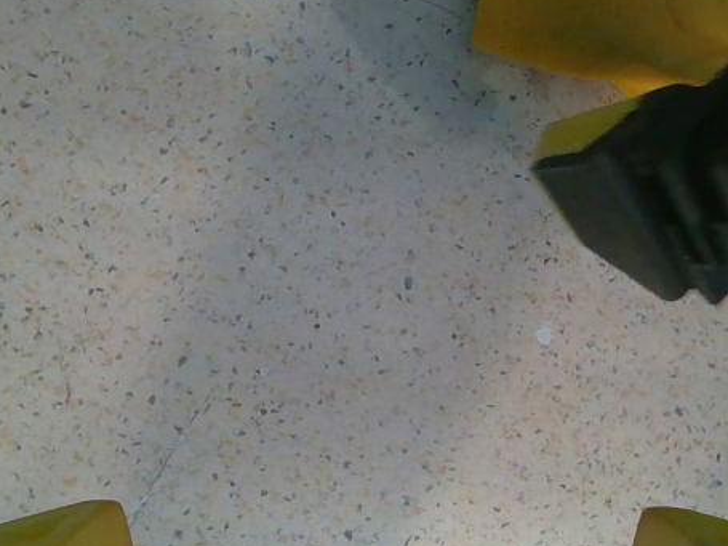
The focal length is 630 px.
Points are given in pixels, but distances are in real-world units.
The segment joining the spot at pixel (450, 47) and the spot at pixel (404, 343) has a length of 4.9 inches.
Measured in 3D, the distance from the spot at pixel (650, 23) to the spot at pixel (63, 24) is 9.3 inches.
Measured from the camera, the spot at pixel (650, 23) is 10.4 inches away.
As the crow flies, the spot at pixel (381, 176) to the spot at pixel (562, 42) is 3.6 inches.
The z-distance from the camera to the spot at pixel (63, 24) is 9.6 inches.
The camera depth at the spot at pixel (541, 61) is 10.1 inches.
